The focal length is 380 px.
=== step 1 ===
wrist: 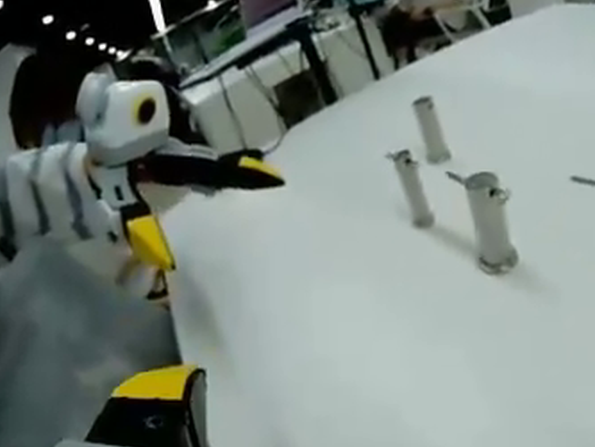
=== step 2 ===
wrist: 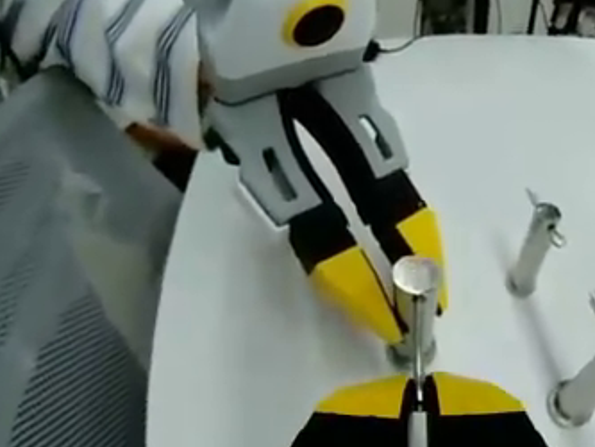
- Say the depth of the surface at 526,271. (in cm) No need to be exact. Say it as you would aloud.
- Seventeen centimetres
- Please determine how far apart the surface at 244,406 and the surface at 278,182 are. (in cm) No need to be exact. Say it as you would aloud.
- Twelve centimetres
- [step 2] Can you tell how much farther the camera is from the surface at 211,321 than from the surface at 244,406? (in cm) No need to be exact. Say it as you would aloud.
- Four centimetres
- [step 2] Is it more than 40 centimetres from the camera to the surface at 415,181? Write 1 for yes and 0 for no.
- 0
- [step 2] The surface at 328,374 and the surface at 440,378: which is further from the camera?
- The surface at 328,374
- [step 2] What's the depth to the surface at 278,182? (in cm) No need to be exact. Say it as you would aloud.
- Sixteen centimetres
